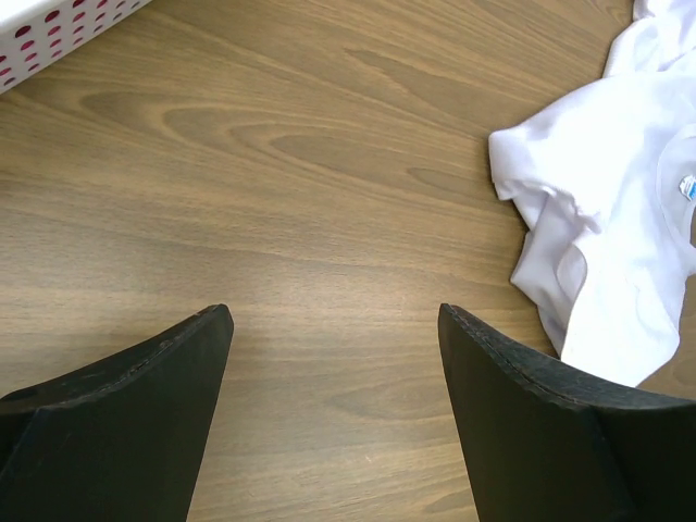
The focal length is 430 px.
deeper of the surface at [395, 86] and the surface at [144, 288] - The surface at [395, 86].
the surface at [352, 158] distance to camera - 26.5cm.
Euclidean distance the surface at [175, 182] to the surface at [144, 288] - 5.5cm.
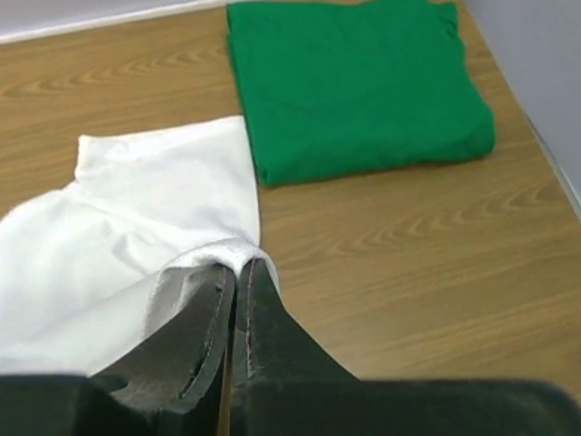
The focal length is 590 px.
deeper of the surface at [98, 11] and the surface at [555, 411] - The surface at [98, 11].
the surface at [114, 175] distance to camera - 51.9cm.
Euclidean distance the surface at [70, 242] to the surface at [98, 11] - 25.8cm.
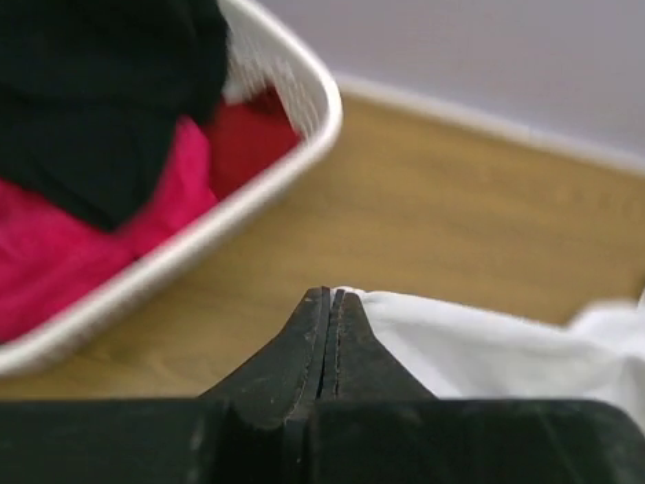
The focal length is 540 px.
deeper of the surface at [413, 222] and the surface at [129, 17] - The surface at [413, 222].
the surface at [90, 74] distance to camera - 38.3cm.
Euclidean distance the surface at [129, 17] to the surface at [208, 103] - 8.2cm.
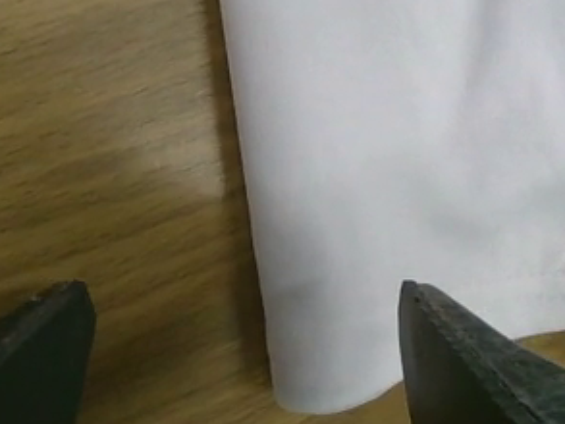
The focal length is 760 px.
deeper of the surface at [554, 191] and the surface at [490, 394] - The surface at [554, 191].
the surface at [16, 318] distance to camera - 11.9cm.
Euclidean distance the surface at [517, 203] to the surface at [16, 318] - 13.2cm.
